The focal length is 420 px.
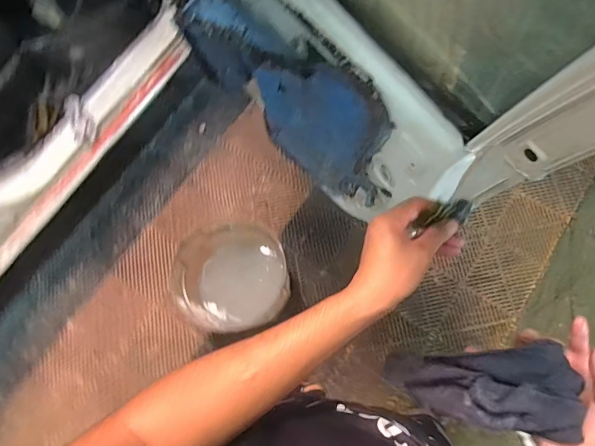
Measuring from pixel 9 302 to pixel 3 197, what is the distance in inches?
15.59

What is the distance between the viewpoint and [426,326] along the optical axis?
4.289 feet

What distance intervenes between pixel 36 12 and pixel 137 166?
20.82 inches

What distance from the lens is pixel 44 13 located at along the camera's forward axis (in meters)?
1.174

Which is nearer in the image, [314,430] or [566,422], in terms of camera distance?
[566,422]

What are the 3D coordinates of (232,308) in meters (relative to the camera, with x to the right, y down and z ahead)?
(-0.187, 0.252, 1.271)

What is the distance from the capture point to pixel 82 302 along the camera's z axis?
4.564 feet

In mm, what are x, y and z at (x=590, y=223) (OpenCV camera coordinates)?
(966, 2, 1320)

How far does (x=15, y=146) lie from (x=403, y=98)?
1187 millimetres

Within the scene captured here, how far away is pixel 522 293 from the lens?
130.7 cm

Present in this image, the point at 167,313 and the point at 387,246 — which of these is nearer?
the point at 387,246

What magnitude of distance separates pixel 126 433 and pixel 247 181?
1216 millimetres

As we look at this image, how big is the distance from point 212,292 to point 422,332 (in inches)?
25.77

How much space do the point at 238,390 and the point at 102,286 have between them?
1.161m

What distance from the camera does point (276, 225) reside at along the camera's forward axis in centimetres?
148.5

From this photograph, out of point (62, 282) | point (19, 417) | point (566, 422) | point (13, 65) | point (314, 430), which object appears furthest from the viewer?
point (62, 282)

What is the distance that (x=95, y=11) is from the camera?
1246 mm

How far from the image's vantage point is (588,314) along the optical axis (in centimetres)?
125.7

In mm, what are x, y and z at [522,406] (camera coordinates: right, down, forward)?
(214, 175, 387)

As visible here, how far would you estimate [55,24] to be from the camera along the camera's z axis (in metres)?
1.204

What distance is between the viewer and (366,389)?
1276mm

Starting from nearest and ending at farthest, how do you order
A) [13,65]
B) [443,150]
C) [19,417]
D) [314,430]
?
1. [314,430]
2. [443,150]
3. [13,65]
4. [19,417]

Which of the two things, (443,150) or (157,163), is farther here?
(157,163)
